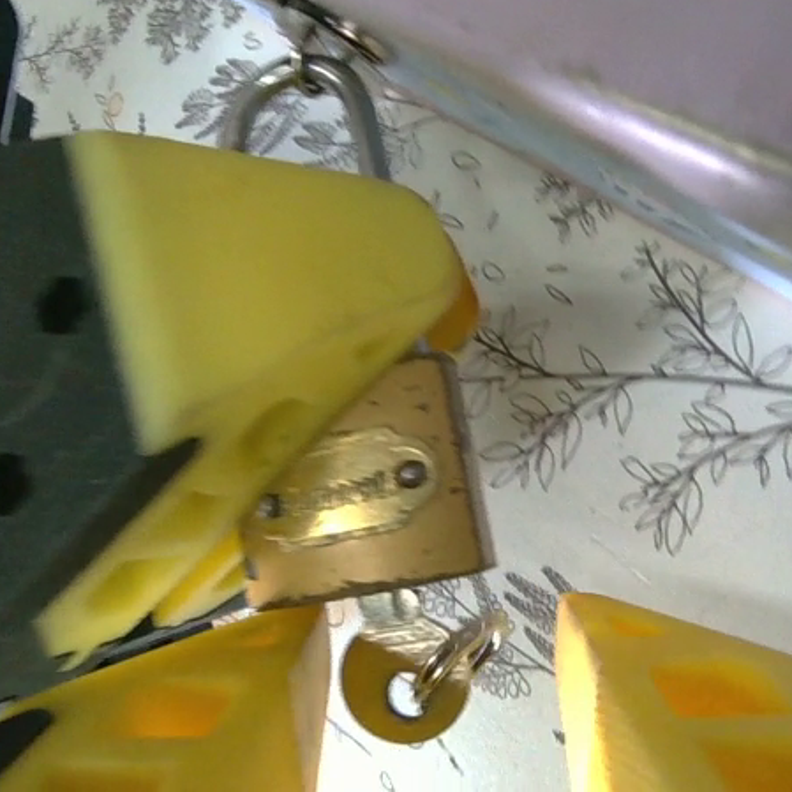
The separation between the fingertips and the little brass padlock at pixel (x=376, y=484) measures 2.8 cm.
